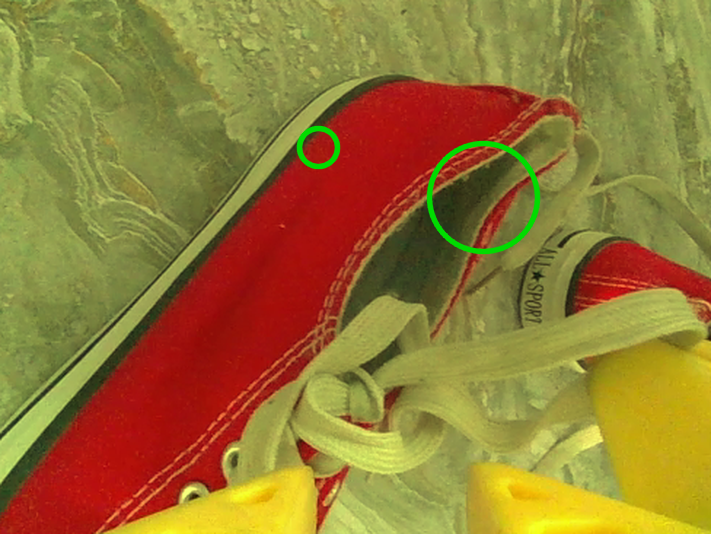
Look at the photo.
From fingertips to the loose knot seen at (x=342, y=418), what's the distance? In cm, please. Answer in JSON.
{"value_cm": 2.6}
